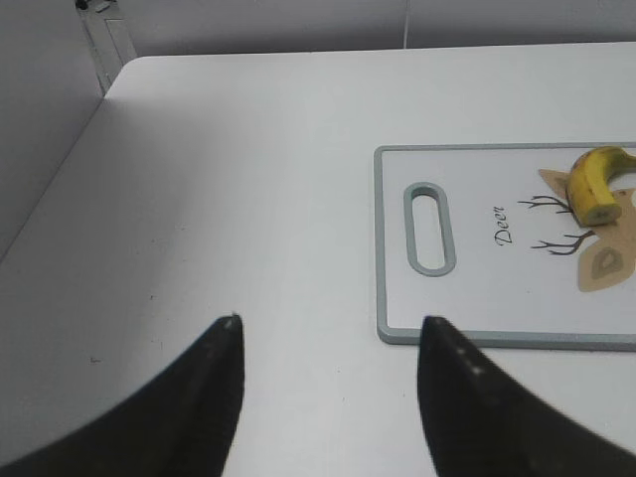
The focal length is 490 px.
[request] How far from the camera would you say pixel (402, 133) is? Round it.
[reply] 54 cm
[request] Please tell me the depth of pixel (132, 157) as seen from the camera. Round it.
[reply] 55 cm
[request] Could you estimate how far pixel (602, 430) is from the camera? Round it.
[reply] 33 cm
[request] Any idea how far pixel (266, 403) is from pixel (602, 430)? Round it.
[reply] 23 cm
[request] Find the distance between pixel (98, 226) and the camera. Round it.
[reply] 49 cm
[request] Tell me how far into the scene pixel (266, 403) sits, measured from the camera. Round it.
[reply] 35 cm
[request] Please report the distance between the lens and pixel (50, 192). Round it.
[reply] 53 cm
